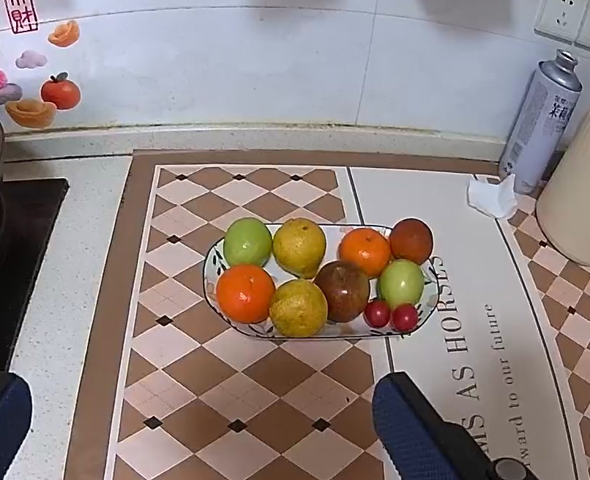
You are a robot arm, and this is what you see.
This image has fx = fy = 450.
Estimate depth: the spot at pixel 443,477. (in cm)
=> 8.1 cm
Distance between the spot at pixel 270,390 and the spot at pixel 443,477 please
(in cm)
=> 37.2 cm
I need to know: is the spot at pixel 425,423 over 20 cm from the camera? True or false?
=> False
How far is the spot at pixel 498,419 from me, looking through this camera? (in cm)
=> 43.6 cm
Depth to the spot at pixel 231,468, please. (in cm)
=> 37.7 cm
